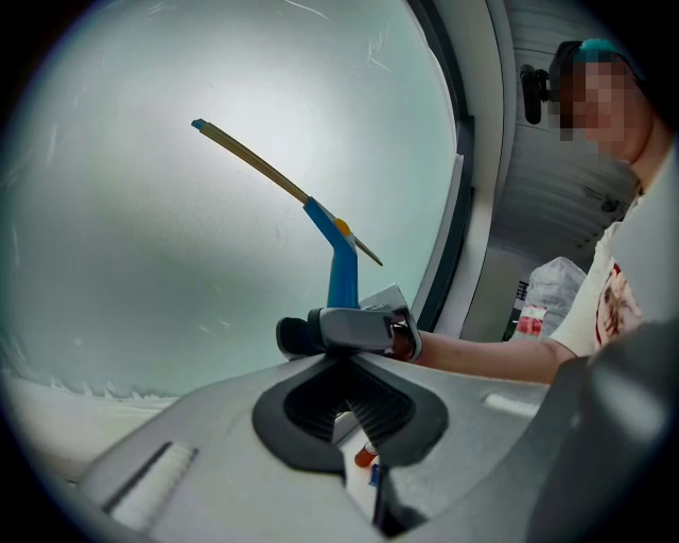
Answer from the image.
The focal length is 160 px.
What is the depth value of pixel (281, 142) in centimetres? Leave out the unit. 13.2
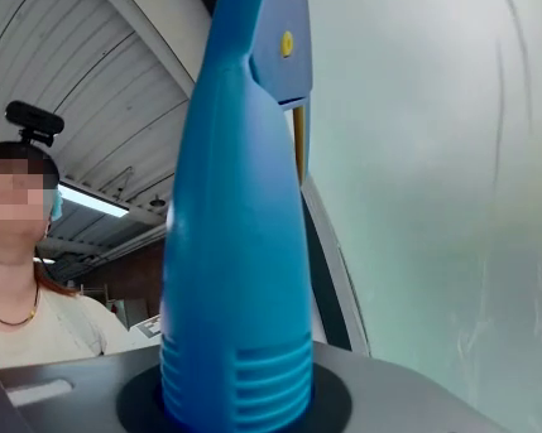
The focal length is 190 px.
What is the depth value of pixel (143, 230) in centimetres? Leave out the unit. 302.7
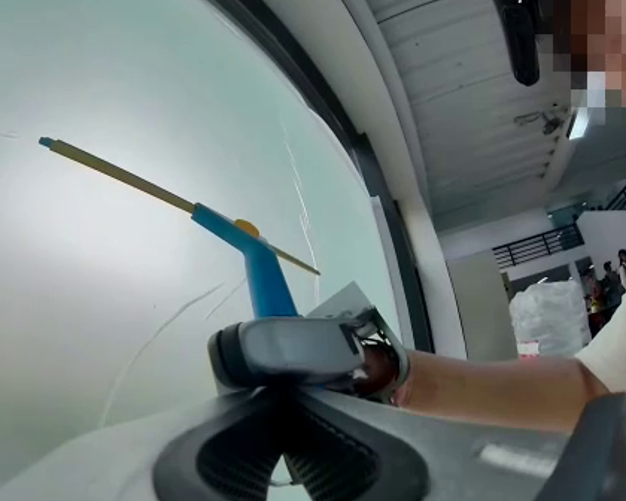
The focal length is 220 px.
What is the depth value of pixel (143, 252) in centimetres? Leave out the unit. 13.9
